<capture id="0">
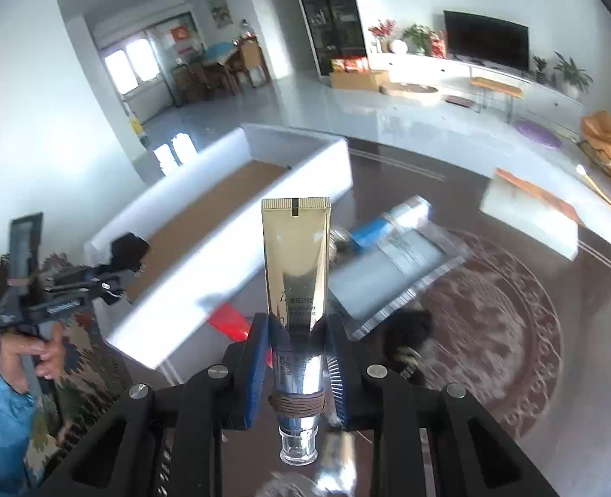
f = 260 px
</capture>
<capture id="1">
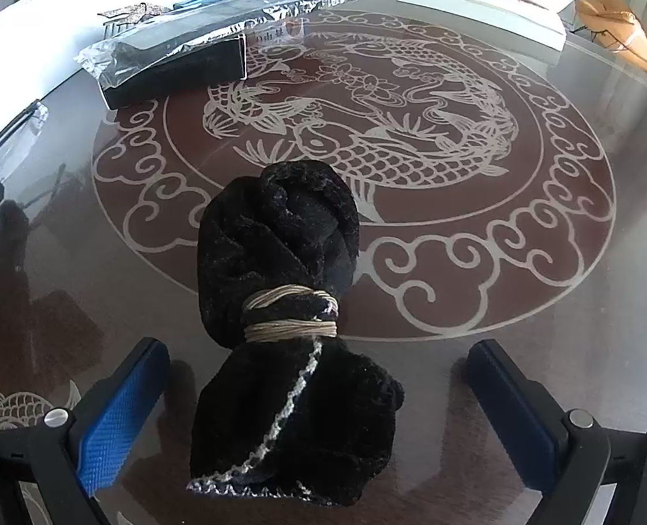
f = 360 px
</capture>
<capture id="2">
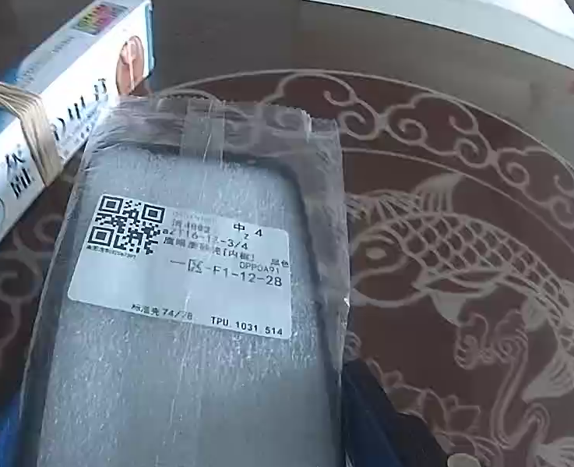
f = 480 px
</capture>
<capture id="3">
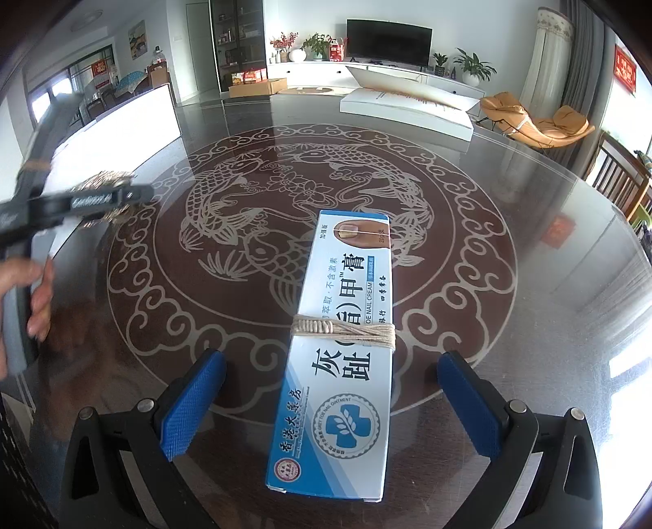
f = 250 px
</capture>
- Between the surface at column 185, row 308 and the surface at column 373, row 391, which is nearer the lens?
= surface at column 373, row 391
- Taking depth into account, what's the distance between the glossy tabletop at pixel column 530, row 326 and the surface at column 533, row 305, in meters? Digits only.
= 0.02
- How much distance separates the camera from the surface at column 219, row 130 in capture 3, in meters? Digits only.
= 0.30
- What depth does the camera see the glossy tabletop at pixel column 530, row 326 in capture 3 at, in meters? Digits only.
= 0.12
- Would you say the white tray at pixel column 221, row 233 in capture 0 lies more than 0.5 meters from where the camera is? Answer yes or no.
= No.
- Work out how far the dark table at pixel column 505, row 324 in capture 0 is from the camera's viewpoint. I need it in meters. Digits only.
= 0.26
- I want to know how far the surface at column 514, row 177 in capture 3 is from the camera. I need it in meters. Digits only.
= 0.23
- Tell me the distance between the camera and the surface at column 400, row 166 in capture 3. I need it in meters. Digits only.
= 0.22
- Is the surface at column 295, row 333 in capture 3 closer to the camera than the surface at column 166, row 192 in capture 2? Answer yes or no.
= Yes.
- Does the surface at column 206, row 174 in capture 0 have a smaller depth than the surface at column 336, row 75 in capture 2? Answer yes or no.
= No.
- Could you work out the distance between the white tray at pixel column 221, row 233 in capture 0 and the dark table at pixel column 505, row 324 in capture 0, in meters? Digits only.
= 0.40
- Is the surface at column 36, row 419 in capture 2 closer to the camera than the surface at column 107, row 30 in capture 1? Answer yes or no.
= Yes.
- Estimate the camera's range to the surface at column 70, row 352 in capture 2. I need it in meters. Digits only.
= 0.09
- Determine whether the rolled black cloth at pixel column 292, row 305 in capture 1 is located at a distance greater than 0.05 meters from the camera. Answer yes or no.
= Yes.
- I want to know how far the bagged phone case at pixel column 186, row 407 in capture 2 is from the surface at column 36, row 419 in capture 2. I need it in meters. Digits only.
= 0.03
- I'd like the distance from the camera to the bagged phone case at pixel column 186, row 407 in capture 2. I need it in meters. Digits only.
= 0.09
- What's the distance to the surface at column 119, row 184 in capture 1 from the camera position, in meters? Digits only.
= 0.16
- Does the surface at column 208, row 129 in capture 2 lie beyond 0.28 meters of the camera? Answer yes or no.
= No.
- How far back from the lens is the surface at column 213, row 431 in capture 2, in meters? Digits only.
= 0.09
